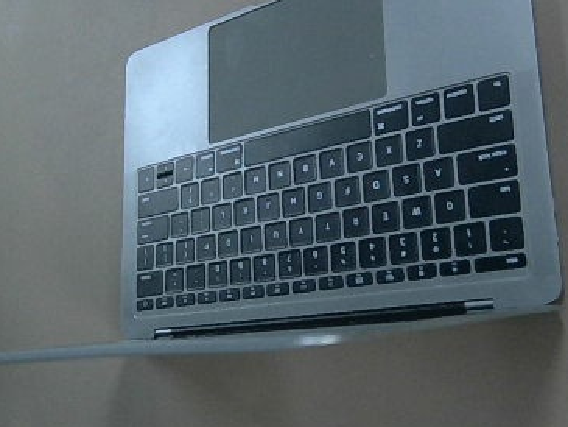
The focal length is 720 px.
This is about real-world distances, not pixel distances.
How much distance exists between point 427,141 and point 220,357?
19.2cm

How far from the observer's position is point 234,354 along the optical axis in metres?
0.455

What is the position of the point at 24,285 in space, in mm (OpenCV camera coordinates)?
(-212, 59, 598)

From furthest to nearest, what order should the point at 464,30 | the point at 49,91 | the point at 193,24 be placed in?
the point at 49,91 → the point at 193,24 → the point at 464,30

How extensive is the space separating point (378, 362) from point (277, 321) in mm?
69

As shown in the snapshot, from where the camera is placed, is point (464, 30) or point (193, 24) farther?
point (193, 24)

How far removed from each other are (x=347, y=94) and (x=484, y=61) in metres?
0.084

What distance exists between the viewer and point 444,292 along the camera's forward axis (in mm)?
367

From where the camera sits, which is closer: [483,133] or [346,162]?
[483,133]

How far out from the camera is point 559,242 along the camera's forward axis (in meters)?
0.343

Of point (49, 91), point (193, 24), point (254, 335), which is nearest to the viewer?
point (254, 335)

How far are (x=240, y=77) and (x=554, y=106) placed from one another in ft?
0.683

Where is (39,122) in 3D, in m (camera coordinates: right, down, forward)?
(-0.206, -0.077, 0.621)

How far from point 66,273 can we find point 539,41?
0.386 metres

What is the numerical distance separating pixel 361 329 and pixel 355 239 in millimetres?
51

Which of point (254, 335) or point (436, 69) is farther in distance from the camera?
point (254, 335)

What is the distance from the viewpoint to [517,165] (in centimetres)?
35.4

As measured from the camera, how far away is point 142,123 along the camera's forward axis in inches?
20.87

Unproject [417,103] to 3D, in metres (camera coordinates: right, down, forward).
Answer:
(0.074, -0.060, 0.393)

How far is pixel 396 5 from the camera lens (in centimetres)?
41.3

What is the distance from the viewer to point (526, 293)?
0.342m

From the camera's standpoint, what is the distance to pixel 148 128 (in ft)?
1.723

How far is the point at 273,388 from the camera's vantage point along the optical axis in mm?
433
